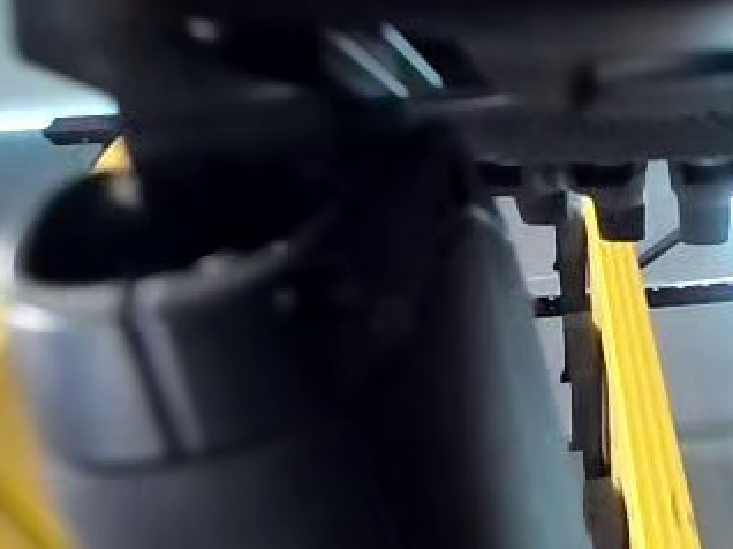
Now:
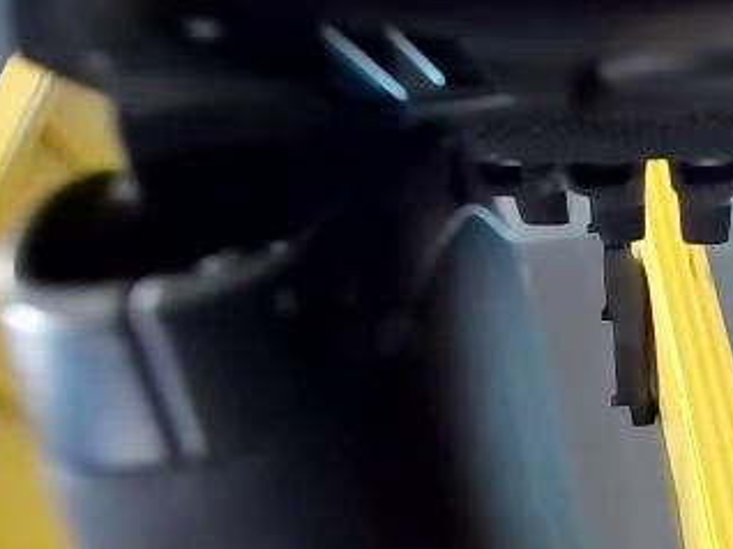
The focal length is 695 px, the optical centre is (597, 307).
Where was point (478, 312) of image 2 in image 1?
on the gripper
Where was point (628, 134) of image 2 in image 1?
on the gripper
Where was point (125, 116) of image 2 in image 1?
on the gripper
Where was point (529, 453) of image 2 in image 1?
on the gripper
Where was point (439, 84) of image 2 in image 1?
on the gripper
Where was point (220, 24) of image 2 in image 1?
on the gripper
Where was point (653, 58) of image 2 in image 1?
on the gripper
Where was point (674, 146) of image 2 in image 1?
on the gripper
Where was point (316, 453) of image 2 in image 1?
on the gripper
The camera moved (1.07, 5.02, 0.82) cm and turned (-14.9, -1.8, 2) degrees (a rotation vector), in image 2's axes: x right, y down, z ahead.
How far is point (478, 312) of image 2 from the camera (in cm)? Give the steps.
Match in image 1: it moves with the camera, so can't triangulate
Depth by eye ~ 7.0 cm
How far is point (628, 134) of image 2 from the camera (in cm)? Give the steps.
Match in image 1: it moves with the camera, so can't triangulate
Depth by eye ~ 7.1 cm
